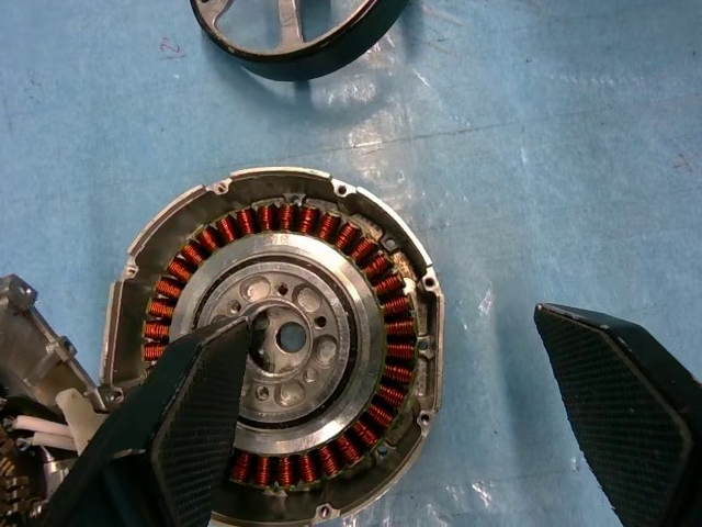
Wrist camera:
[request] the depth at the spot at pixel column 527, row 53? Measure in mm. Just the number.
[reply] 148
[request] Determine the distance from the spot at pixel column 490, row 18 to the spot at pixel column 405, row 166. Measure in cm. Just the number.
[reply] 6.1
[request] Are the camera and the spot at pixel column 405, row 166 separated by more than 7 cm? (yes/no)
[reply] yes
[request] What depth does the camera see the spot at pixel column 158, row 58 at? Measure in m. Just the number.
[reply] 0.162
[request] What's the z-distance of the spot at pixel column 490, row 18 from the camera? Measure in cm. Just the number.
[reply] 15.1
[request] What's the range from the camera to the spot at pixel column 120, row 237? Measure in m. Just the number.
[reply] 0.151
